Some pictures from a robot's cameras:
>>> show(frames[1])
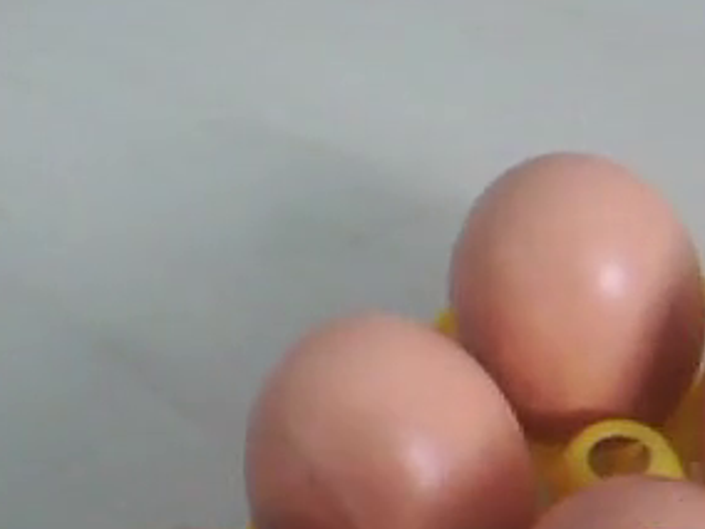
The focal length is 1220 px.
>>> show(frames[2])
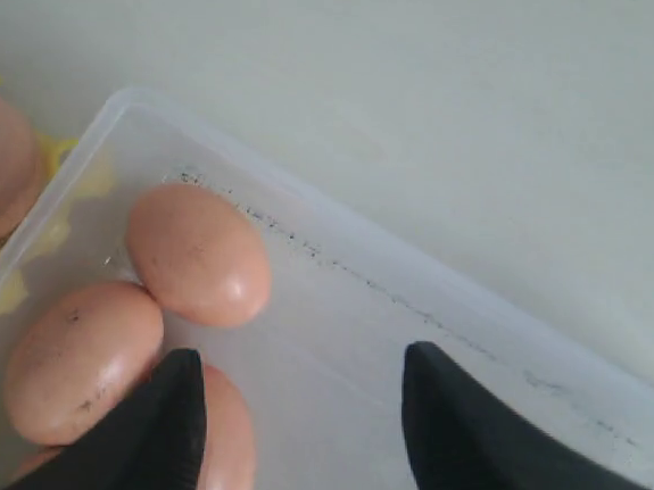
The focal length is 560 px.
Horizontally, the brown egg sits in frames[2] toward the left.
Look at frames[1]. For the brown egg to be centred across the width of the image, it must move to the left.
